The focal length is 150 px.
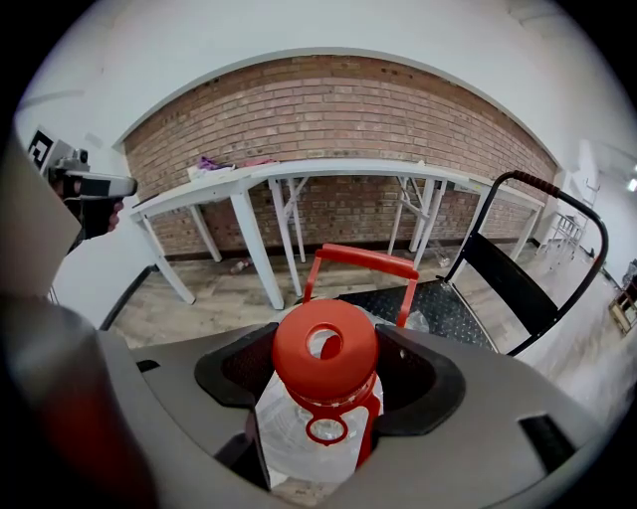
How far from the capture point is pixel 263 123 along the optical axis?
733 mm

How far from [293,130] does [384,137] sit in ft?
1.928

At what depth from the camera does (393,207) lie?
1.093 meters

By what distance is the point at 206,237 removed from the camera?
1110mm

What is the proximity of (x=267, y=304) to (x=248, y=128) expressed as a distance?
115.0cm

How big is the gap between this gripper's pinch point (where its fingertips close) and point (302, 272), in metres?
1.041

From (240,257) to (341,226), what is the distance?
3.219ft

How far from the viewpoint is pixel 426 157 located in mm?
862

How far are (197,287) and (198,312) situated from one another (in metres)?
0.283

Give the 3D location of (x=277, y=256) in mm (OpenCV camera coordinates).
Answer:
(-431, 28, 1304)

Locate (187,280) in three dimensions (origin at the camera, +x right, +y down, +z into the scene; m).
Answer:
(-1.247, 0.245, 1.072)

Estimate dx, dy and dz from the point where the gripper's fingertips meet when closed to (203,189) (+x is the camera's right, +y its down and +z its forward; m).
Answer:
(-0.431, -0.284, 0.323)

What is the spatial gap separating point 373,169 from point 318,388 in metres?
0.515

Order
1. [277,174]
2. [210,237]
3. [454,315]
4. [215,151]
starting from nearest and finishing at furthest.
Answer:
1. [277,174]
2. [454,315]
3. [215,151]
4. [210,237]

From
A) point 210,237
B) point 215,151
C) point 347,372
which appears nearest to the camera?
point 347,372

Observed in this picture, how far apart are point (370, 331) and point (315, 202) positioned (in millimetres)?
1077

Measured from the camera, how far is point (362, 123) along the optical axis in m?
0.759

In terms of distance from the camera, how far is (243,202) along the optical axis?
0.480 metres

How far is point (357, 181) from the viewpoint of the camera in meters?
0.982

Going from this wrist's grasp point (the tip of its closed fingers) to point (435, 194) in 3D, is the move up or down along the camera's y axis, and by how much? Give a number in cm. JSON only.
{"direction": "up", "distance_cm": 33.0}

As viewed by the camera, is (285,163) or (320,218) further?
(320,218)

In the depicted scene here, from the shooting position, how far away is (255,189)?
0.982 meters

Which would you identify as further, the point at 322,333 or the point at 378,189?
the point at 378,189

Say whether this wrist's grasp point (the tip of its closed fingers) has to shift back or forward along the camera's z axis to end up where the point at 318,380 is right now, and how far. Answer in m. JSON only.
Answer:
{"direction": "back", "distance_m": 0.044}

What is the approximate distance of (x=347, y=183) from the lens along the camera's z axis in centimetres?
98.9

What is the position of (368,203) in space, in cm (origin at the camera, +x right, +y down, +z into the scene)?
(32.1, -37.9, 107.7)

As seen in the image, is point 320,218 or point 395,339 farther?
point 320,218
